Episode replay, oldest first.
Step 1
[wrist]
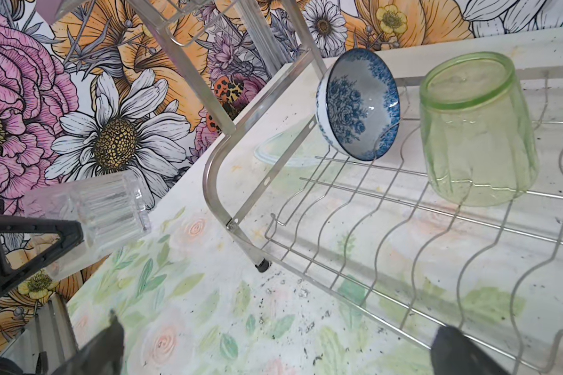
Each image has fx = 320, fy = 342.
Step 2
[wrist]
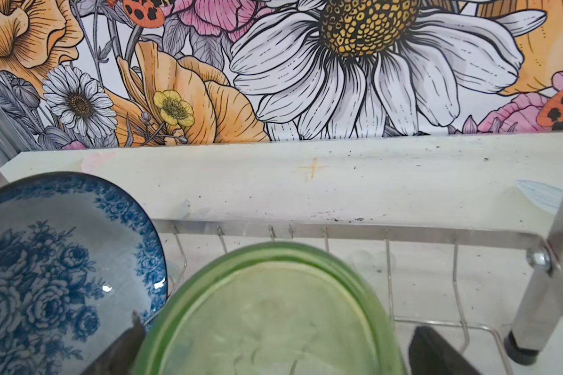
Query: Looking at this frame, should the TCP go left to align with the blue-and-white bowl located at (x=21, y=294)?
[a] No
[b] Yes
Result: b
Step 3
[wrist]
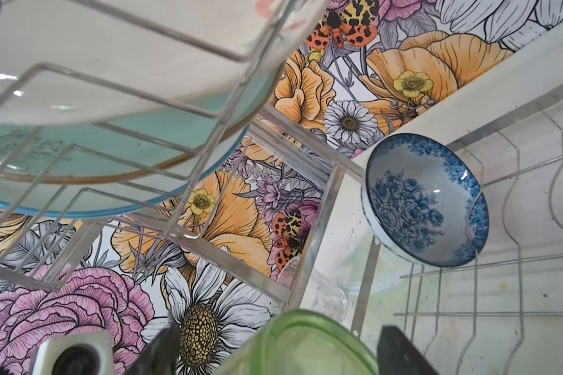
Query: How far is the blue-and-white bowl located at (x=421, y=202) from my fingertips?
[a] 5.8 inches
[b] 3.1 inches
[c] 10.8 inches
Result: c
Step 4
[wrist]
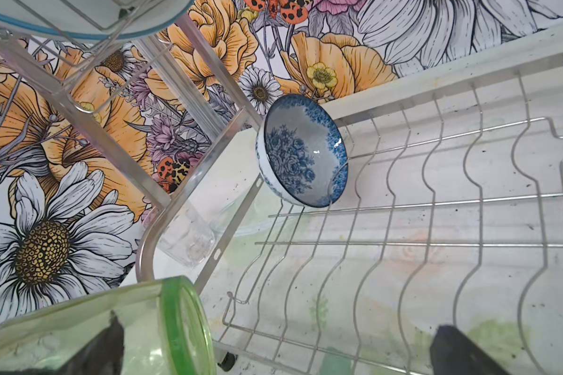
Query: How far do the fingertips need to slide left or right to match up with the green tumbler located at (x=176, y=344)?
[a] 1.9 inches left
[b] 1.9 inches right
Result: a
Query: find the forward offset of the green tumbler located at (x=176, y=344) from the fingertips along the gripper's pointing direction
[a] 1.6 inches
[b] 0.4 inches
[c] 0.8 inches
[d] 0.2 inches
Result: a
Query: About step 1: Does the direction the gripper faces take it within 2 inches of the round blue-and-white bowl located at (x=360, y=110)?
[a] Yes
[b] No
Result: b
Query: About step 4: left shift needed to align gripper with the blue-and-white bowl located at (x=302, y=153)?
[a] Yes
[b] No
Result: b
